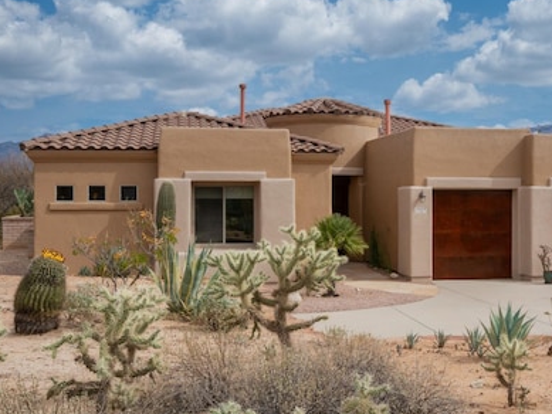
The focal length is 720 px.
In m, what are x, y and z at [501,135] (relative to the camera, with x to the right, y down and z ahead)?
(6.50, -2.07, 20.44)

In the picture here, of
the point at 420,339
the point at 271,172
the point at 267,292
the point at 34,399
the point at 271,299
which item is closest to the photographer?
the point at 34,399

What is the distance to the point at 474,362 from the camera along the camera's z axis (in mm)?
9376

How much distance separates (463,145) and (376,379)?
14566 mm

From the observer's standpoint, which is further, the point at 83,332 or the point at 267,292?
the point at 267,292

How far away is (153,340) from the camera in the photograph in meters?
6.33

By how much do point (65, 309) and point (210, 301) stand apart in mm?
2439

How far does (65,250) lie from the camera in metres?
20.6

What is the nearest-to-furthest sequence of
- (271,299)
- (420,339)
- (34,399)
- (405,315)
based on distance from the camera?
(34,399)
(271,299)
(420,339)
(405,315)

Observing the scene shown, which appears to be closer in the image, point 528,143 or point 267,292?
point 267,292

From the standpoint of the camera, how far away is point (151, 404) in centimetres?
625

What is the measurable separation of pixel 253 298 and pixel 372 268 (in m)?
15.2

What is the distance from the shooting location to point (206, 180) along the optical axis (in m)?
19.9

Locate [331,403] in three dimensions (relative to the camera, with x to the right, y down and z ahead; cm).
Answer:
(46, 164, 599)

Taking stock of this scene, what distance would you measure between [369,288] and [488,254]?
4.60 m

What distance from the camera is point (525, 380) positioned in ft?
27.0

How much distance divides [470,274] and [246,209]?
6.68m

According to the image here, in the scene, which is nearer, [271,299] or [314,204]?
[271,299]

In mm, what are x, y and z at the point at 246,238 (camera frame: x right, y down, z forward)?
(-822, 893, 20214)

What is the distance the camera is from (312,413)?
19.3ft

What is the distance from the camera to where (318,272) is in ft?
26.1

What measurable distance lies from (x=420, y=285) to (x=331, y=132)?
25.5 feet

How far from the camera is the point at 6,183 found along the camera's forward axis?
38.4m
